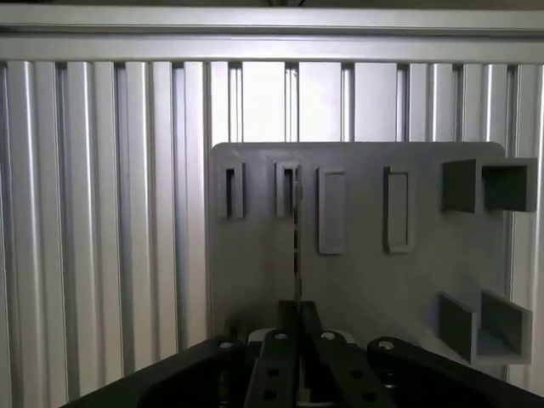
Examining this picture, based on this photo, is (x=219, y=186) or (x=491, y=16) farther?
(x=491, y=16)

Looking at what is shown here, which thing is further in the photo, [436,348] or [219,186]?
[436,348]

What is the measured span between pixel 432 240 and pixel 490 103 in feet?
0.357

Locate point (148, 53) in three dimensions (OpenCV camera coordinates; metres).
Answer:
(-0.085, -0.108, 0.231)

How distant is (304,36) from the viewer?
23.4 cm

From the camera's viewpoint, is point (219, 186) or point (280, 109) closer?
point (219, 186)

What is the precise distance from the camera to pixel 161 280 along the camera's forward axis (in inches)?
9.35

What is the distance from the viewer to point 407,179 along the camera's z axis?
0.224 m

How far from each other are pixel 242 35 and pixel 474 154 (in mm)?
183

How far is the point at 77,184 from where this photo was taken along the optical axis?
233 mm

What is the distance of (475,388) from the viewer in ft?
0.258

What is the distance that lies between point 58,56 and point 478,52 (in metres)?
0.297

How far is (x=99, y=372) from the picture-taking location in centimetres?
23.8

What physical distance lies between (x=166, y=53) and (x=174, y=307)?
17.9 cm

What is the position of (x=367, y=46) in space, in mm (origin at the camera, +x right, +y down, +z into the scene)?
(68, -114, 235)

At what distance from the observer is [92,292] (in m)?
0.235

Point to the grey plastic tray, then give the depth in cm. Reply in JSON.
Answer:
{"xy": [357, 281], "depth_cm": 23.4}

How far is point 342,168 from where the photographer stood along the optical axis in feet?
0.745
